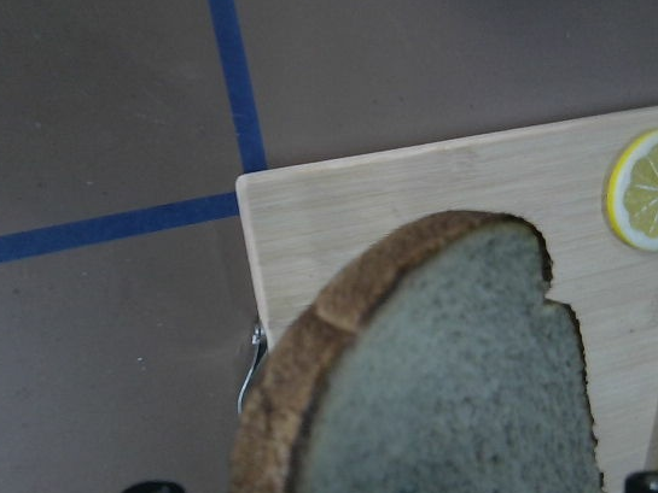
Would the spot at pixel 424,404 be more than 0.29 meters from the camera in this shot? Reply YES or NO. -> NO.
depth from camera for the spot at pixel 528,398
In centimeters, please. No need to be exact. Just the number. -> 16
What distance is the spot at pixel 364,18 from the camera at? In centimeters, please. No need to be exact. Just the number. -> 23
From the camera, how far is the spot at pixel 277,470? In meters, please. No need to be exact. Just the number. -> 0.11
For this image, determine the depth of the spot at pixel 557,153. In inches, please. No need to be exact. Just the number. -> 10
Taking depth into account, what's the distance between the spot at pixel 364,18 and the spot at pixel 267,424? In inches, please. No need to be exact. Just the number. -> 7
